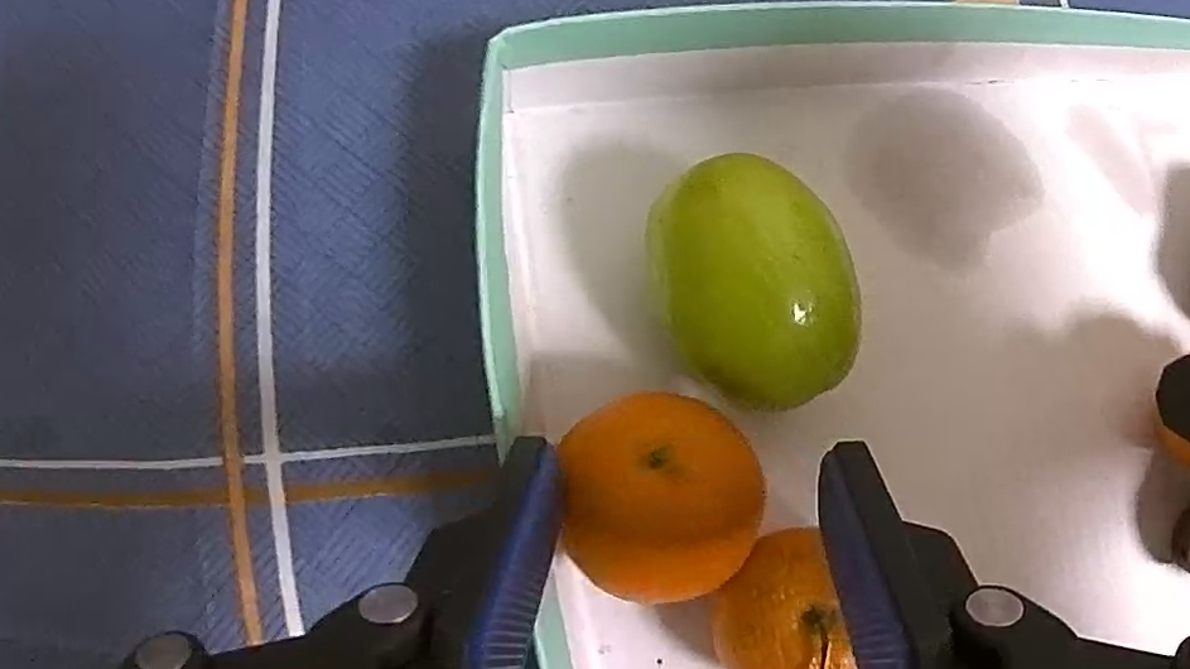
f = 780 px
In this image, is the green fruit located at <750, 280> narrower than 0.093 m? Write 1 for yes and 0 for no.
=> 1
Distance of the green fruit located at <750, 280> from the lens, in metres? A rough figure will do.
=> Approx. 0.14 m.
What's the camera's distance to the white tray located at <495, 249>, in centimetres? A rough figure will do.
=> Approx. 14 cm.
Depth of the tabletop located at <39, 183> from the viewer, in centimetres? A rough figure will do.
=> Approx. 15 cm.
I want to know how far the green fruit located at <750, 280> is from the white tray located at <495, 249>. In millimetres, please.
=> Approx. 47 mm.
